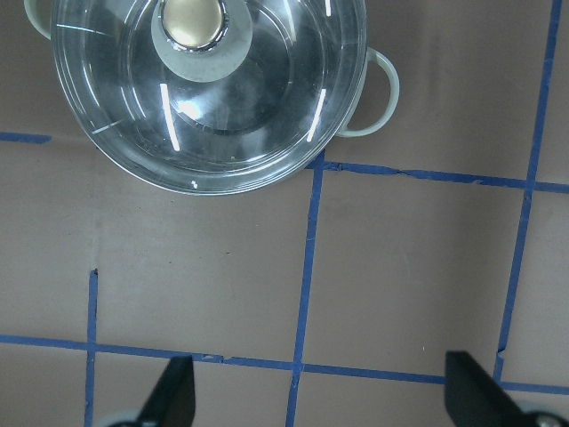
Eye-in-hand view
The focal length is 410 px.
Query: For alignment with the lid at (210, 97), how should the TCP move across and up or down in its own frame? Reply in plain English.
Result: Lining the jaws up with the lid at (210, 97) requires a translation of 9.1 cm to the left and 15.2 cm up.
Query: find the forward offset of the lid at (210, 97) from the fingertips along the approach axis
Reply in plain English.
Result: In the gripper's forward direction, the gap from the tips to the lid at (210, 97) measures 27.4 cm.
